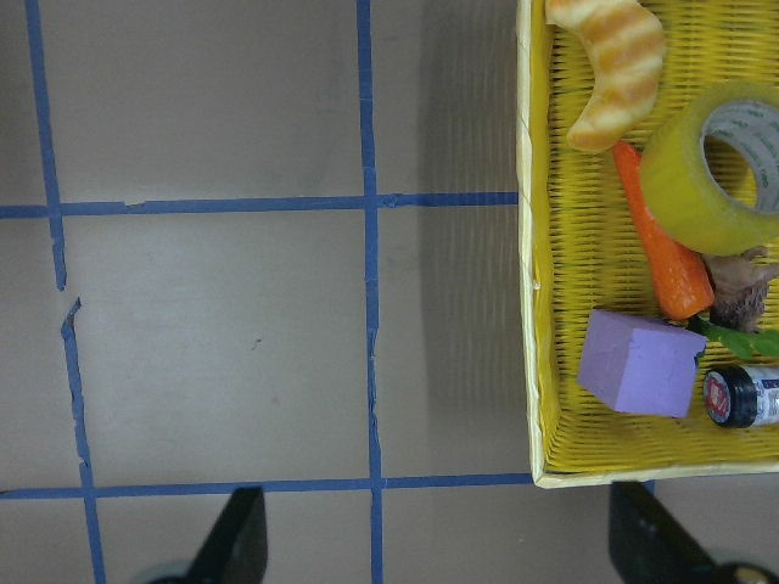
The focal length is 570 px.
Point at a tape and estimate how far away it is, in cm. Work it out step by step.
Position in the image: (737, 112)
Endpoints: (709, 89), (709, 253)
Span in pixels = 253 - 89 = 164 px
Physical span ≈ 10.9 cm
Distance = focal length × physical span / span in pixels = 570 × 10.9 / 164 = 37.9 cm
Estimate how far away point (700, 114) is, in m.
0.368
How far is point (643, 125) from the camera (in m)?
0.424
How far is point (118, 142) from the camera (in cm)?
42.3
